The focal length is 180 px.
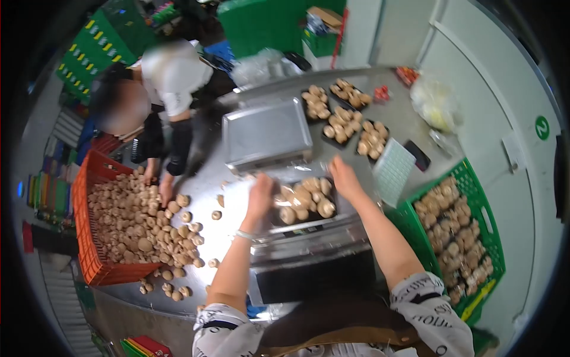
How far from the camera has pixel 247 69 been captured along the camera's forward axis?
1178 mm

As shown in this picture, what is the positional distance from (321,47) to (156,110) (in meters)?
1.069

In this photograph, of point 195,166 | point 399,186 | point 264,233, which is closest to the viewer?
point 264,233

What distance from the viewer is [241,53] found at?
130.3cm

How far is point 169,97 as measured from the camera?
1.611 feet

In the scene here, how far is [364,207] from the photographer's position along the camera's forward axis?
1.329ft

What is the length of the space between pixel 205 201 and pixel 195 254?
0.225m

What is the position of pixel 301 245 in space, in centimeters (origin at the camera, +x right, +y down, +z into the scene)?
(3.3, 18.8, 48.4)

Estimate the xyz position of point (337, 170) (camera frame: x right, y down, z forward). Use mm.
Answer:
(121, -18, 457)

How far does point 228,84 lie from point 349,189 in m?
0.803

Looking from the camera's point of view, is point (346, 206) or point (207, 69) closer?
point (346, 206)

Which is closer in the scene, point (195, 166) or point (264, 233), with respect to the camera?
point (264, 233)

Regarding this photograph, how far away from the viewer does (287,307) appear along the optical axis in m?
0.543

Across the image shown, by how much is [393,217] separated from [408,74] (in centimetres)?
71.3

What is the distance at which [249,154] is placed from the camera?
62.8cm

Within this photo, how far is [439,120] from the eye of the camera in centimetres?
54.9

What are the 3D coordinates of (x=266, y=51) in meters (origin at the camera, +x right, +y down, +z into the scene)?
(-0.177, -0.968, 1.157)

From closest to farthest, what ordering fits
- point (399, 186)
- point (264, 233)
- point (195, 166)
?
point (264, 233), point (399, 186), point (195, 166)

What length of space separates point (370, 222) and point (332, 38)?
43.94 inches

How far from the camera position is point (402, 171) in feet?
2.058

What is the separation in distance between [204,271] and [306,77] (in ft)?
3.273

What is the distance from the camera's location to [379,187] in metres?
0.633
